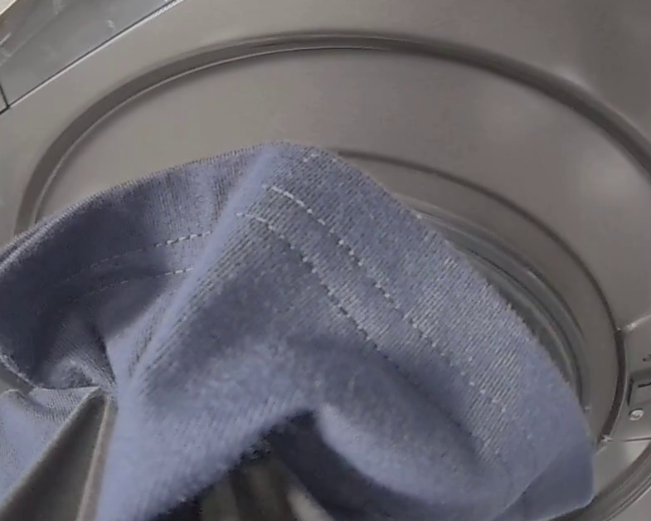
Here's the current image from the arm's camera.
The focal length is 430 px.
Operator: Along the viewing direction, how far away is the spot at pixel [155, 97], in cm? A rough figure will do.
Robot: Maybe 17 cm.
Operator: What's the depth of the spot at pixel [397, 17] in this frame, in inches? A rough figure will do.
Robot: Looks like 5 in.
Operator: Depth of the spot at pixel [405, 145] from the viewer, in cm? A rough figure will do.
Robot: 17 cm or so.
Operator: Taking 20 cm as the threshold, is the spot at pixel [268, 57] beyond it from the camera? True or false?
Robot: False
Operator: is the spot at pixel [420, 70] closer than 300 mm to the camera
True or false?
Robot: True
